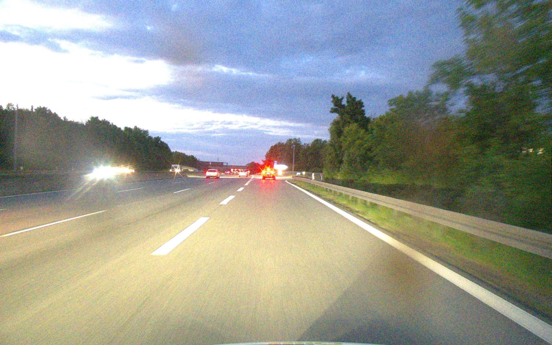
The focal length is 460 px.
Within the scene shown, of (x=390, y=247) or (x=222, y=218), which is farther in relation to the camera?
(x=222, y=218)

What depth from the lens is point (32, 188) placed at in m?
26.8

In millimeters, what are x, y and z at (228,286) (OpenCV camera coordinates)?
(-675, 1446, 6031)

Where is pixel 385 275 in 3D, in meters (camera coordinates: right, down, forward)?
(1.51, 1.46, 6.71)

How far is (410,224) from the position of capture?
12.0 m

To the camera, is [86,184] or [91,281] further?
[86,184]

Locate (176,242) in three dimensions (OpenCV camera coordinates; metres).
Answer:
(-2.16, 1.44, 9.67)

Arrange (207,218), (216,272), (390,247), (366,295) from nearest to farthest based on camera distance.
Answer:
1. (366,295)
2. (216,272)
3. (390,247)
4. (207,218)

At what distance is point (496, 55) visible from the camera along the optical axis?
1490 cm

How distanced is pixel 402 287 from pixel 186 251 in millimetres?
4240

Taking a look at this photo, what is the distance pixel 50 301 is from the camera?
5.33 metres

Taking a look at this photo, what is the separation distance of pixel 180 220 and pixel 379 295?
9.10m

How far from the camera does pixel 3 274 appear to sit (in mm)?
6644

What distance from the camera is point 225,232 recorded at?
444 inches

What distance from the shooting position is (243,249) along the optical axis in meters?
8.79

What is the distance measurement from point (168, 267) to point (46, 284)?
5.69 ft

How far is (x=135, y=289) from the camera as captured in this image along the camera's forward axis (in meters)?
5.87

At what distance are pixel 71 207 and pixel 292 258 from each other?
12.6 meters

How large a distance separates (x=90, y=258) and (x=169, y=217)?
6.72 m

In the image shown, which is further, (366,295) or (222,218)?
(222,218)

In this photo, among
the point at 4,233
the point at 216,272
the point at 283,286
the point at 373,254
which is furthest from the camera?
the point at 4,233

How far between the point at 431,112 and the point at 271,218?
20.5 metres

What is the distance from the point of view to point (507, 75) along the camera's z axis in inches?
641
